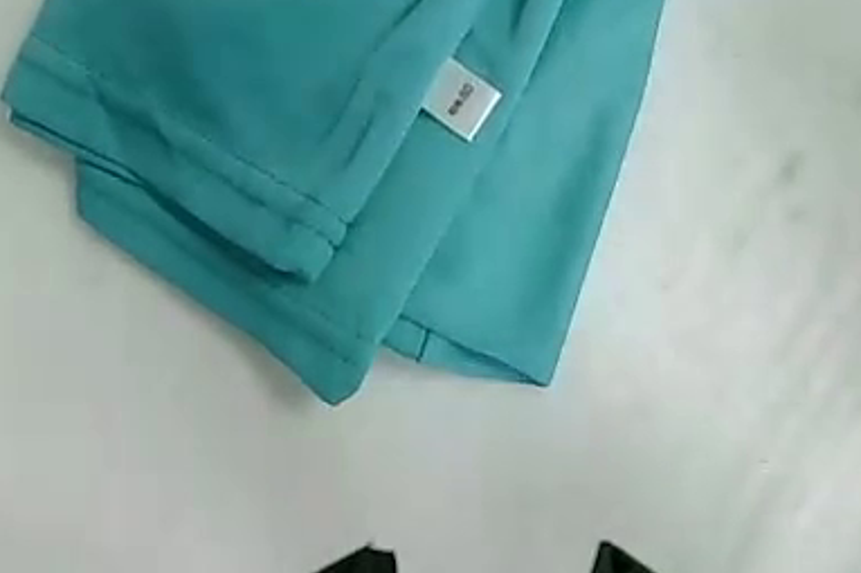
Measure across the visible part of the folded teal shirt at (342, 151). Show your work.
True size: about 14.5 cm
Endpoints: (66, 151), (626, 151)
Size in the image = 626 - 66 = 560 px
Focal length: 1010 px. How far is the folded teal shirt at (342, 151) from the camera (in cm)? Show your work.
Distance = focal length * true size / size in the image = 1010 * 14.5 / 560 = 26.2 cm
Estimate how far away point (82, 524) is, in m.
0.286
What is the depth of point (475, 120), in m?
0.239
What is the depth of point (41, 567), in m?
0.288
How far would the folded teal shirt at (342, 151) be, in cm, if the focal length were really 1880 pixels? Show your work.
Distance = focal length * true size / size in the image = 1880 * 14.5 / 560 = 48.7 cm
